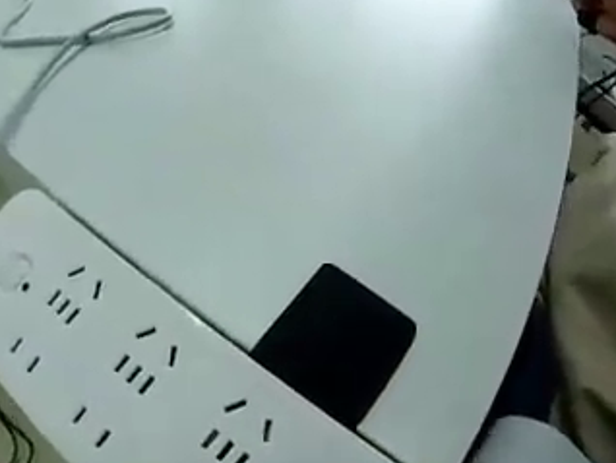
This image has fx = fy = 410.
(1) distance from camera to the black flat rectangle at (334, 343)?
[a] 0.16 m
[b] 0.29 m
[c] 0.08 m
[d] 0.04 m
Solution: [a] 0.16 m
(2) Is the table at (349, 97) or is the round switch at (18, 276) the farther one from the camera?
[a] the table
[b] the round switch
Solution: [a] the table
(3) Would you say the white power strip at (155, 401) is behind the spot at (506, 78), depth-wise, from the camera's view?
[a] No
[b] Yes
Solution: [a] No
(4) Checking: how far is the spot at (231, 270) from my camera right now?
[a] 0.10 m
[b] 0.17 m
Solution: [b] 0.17 m
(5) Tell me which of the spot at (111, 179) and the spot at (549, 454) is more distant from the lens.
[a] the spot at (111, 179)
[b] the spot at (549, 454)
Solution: [b] the spot at (549, 454)
